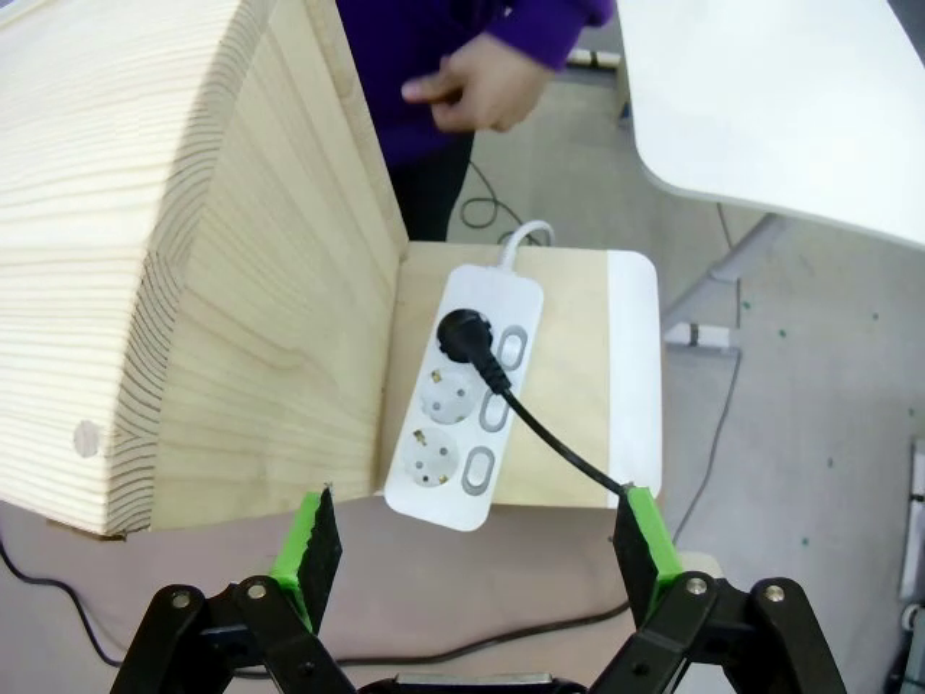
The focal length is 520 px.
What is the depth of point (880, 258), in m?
1.372
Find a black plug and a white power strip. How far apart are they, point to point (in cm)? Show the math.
Black plug: at (464, 331), depth ~ 33.0 cm
White power strip: at (448, 459), depth ~ 33.1 cm
Gap in the image plane ~ 8.2 cm
Depth gap = 33.1 - 33.0 = 0.1 cm
Straight-line distance = sqrt(gap in the image plane**2 + depth gap**2) = sqrt(8.2**2 + 0.1**2) = 8.2 cm
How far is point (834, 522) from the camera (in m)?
1.191
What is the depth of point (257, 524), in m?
0.412
